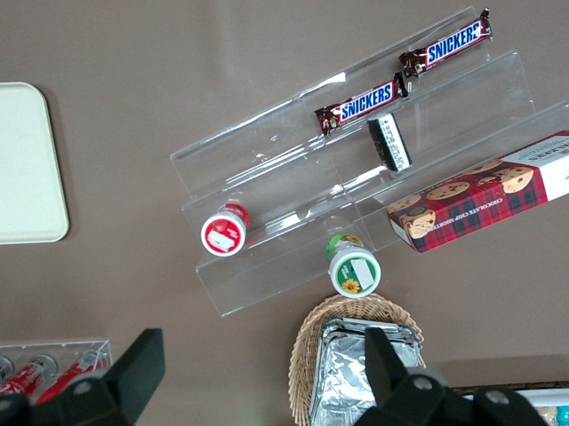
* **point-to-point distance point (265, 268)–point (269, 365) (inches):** 9.9
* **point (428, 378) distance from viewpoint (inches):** 4.0
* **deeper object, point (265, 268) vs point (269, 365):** point (269, 365)
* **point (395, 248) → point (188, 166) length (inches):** 14.6
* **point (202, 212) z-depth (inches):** 22.8
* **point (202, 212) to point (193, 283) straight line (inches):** 5.3
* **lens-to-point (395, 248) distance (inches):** 23.7
